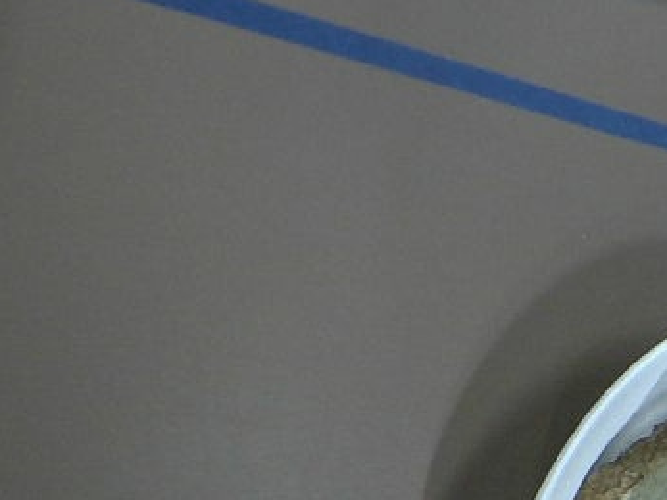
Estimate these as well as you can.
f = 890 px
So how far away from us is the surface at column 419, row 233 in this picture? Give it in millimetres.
321
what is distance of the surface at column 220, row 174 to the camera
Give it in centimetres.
28.4
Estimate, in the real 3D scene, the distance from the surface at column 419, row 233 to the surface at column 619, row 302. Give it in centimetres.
10.1
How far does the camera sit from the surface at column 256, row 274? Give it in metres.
0.296
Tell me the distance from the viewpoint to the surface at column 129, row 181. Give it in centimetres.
27.2
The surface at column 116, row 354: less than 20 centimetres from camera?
No
